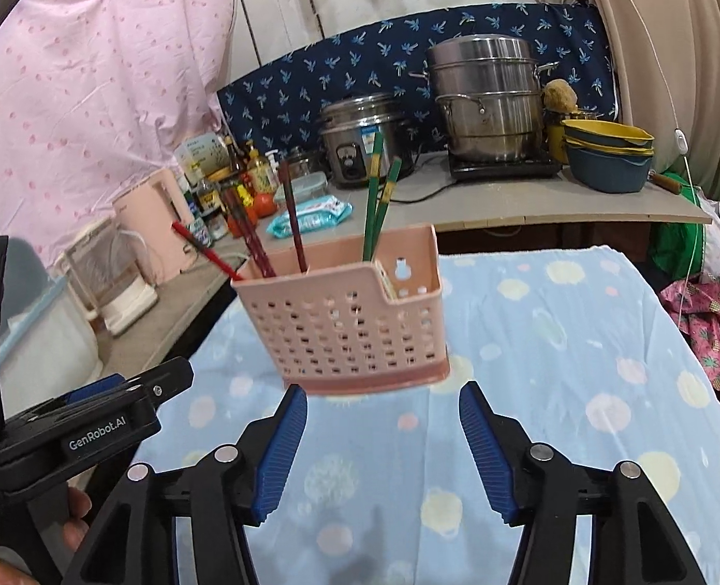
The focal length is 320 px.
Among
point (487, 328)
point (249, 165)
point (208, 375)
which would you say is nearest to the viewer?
point (487, 328)

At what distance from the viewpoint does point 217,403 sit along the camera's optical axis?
0.354m

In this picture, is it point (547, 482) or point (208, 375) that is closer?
point (547, 482)

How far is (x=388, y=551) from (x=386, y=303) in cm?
20.1

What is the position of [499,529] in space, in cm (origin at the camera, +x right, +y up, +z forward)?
(10.0, -17.4, 17.2)

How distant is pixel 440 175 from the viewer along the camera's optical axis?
0.824m

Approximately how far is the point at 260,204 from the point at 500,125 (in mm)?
675

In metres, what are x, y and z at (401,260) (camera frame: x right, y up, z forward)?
(0.040, 0.031, 0.308)

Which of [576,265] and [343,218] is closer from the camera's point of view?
[576,265]

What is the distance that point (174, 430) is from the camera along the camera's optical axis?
0.331 meters

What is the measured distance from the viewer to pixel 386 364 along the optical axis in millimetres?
303

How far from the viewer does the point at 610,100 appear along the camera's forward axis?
62.7 cm

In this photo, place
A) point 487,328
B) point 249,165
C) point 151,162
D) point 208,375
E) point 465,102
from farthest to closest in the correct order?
point 249,165 > point 151,162 > point 465,102 > point 208,375 > point 487,328

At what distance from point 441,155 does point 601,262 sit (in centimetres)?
77.3

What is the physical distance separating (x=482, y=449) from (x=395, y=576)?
6.96 inches

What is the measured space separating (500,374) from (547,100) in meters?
0.785

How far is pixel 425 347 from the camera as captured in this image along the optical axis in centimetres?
29.5

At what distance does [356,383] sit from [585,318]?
28.1cm

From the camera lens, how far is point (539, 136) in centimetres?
63.8

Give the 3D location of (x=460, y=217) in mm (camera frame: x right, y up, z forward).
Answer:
(184, 142, 565)

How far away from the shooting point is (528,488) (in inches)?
2.34

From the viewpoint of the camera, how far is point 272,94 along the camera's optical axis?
1012 mm

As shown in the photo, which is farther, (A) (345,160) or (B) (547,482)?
(A) (345,160)
